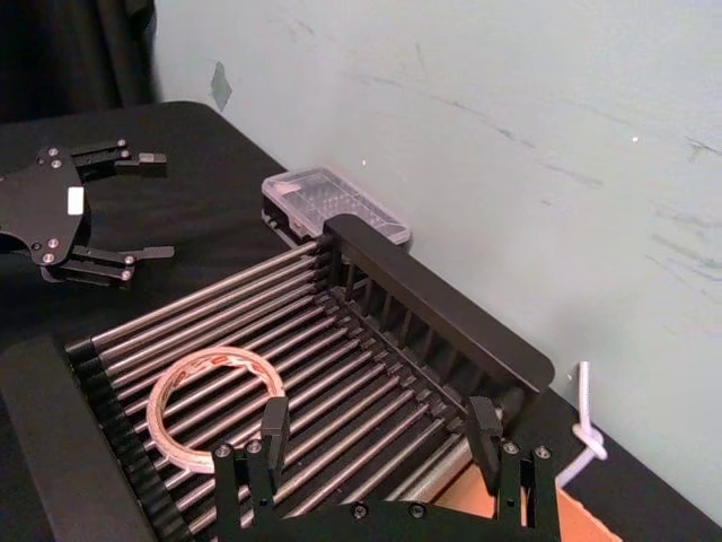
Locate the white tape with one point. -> [219, 388]
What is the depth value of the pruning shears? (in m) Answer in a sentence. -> I can't see the pruning shears here.
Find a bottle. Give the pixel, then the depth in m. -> I can't see the bottle here.
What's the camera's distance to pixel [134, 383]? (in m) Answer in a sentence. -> That's 0.324 m.
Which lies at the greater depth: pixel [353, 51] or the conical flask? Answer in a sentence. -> I can't see the conical flask here.
